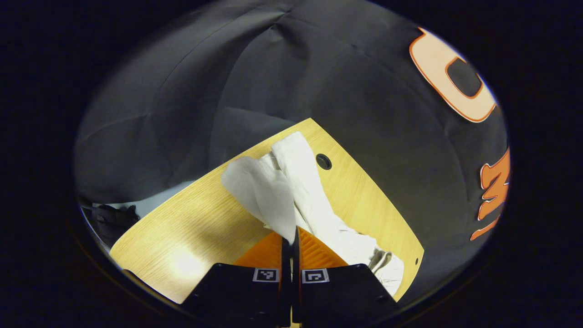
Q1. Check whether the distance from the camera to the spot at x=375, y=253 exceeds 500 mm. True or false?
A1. false

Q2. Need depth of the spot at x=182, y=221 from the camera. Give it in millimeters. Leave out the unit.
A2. 173

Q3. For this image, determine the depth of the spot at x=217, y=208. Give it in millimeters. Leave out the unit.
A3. 216

